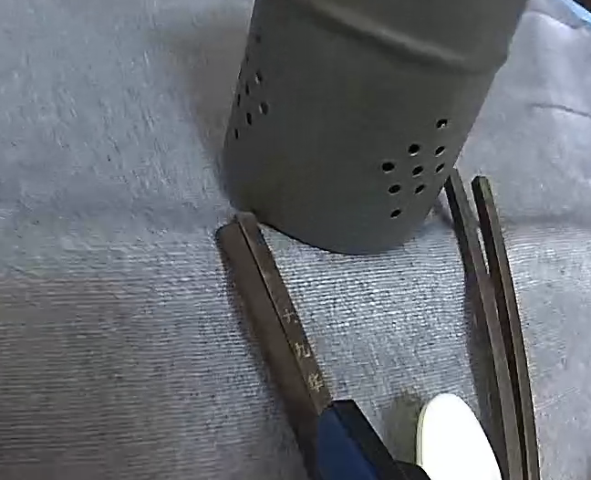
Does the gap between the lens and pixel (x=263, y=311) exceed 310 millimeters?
nope

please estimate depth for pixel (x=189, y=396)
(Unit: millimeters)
Estimated at 135 millimeters.

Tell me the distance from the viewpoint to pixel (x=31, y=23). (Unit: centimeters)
20.4 centimeters or so.

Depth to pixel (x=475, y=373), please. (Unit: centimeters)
It's about 17.2 centimeters away.

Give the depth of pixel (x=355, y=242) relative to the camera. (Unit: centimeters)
I'd estimate 17.6 centimeters.

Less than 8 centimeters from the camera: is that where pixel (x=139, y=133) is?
nope

